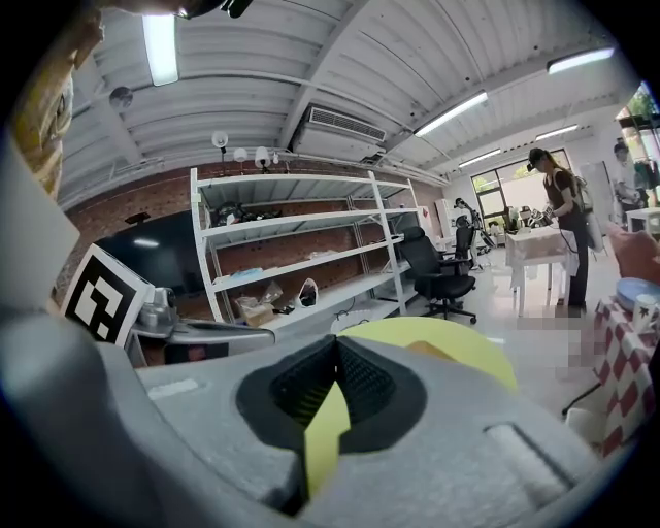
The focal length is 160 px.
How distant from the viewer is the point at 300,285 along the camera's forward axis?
6.645 ft

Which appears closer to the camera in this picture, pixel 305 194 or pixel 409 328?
pixel 409 328

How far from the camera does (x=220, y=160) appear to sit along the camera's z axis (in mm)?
1566

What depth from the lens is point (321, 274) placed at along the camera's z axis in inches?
86.18

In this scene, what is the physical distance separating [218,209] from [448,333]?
169.4 centimetres

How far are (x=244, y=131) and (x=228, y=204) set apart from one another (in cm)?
130.4

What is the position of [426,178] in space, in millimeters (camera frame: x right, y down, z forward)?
(2750, -2327, 3940)

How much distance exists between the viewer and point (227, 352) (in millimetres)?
115

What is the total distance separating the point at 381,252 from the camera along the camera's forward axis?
2.840 meters

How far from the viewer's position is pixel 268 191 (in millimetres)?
1533

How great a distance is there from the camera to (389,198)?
309.4cm

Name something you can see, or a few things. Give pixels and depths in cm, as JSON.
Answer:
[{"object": "table", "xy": [455, 345], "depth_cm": 35.3}]

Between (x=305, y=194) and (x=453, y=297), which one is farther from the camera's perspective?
(x=305, y=194)

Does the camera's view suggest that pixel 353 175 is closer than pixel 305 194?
No

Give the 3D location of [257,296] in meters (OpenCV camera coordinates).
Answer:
(-0.900, 0.461, 1.722)

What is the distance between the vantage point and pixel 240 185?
4.071 ft

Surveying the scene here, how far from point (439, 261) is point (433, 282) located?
0.497m

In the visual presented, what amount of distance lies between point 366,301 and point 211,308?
2.055m
